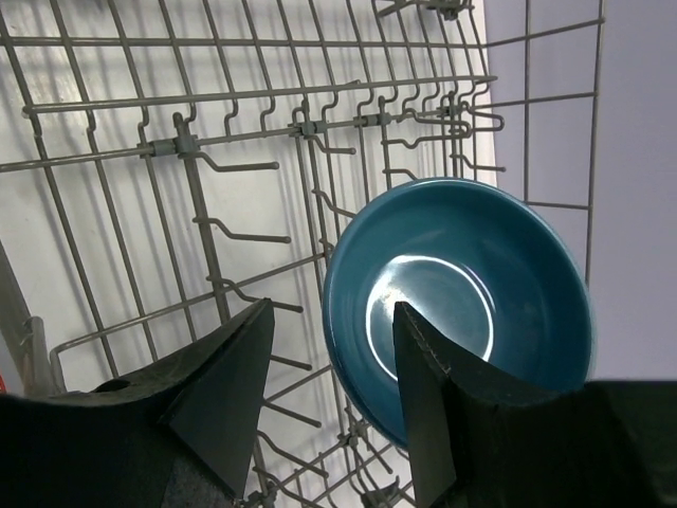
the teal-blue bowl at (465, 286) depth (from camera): 20.5 cm
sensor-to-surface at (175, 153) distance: 27.6 cm
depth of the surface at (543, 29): 47.8 cm
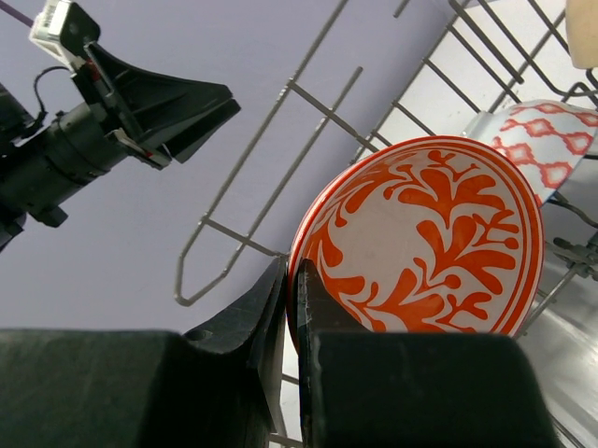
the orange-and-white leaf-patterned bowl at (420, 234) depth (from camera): 17.8 cm
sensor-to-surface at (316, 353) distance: 3.3 cm
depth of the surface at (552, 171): 21.2 cm
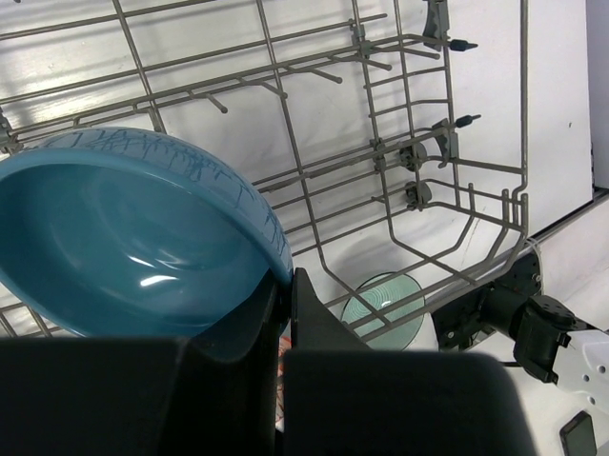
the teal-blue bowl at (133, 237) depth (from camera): 17.1 cm
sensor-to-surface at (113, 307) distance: 17.7 cm
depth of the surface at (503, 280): 54.5 cm
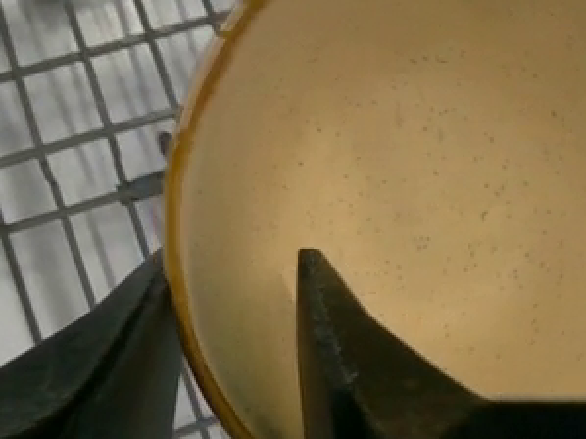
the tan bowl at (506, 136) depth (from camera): 15.7 cm
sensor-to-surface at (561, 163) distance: 15.5 cm
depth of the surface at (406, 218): 15.5 cm
